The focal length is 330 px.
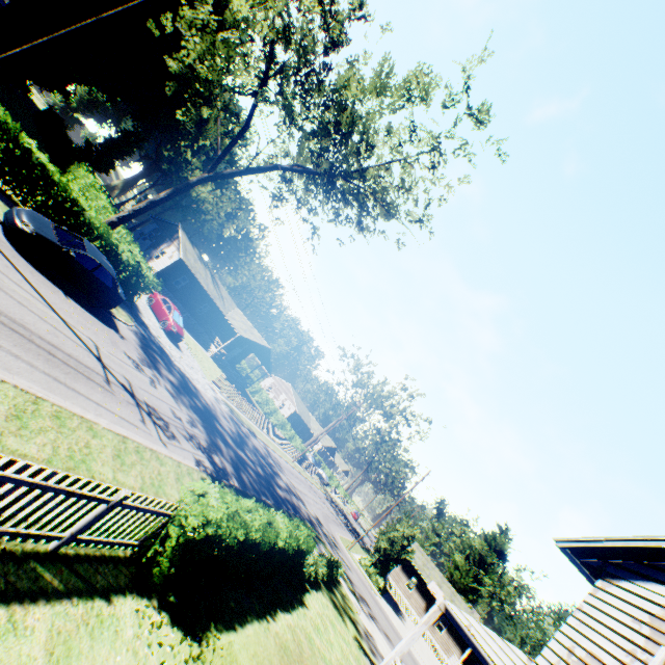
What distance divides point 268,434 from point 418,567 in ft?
86.9

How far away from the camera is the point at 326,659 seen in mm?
11617

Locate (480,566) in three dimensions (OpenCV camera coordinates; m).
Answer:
(23.67, 37.46, 53.16)

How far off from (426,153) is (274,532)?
1824 cm

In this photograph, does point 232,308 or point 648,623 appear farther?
point 232,308

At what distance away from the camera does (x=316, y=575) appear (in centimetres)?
1572

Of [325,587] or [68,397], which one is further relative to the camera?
[325,587]

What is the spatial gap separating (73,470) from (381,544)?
3508 cm

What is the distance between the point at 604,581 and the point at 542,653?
7.43 feet

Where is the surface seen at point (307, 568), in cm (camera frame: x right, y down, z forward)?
(-108, 1005, 1414)

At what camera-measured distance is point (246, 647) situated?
799cm

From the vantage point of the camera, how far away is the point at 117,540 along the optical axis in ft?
20.2

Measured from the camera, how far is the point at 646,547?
750 cm

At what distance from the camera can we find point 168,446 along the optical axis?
39.1ft

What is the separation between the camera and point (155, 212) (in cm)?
7594

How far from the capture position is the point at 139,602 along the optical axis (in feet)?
19.9

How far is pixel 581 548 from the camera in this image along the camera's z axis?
888 cm

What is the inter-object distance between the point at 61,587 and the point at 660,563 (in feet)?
38.8

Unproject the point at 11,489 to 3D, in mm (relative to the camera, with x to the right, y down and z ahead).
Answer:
(-4060, 1994, 4211)

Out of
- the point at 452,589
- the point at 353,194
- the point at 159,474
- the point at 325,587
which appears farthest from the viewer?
the point at 452,589

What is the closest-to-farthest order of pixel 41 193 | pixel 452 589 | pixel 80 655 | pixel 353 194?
pixel 80 655, pixel 41 193, pixel 353 194, pixel 452 589

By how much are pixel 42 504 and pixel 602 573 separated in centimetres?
1228

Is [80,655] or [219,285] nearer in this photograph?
[80,655]
